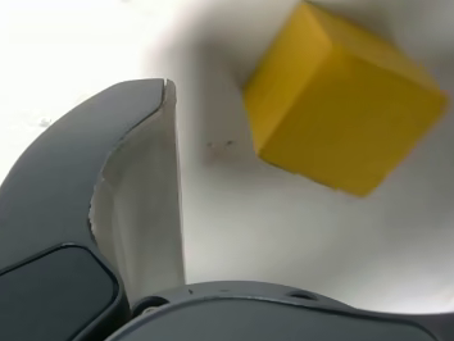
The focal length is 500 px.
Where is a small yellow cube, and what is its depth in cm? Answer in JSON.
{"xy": [343, 98], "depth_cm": 13.8}
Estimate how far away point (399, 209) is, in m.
0.212
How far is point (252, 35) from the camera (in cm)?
17.0
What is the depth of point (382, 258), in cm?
22.7
